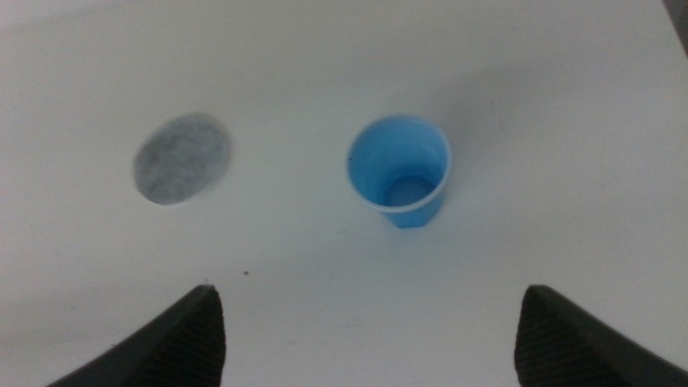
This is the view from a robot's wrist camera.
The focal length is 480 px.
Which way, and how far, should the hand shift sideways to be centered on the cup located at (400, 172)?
Right by 3.8 cm.
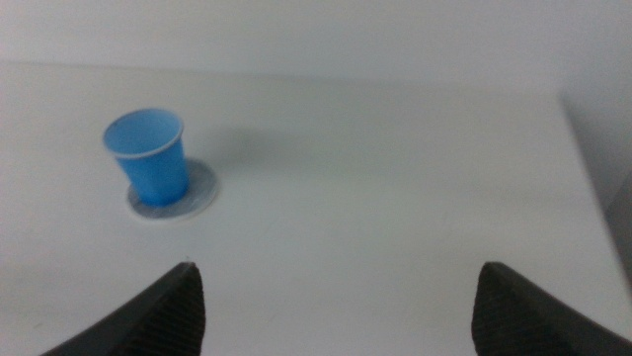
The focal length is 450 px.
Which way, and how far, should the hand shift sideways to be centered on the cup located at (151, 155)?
Left by 14.7 cm.
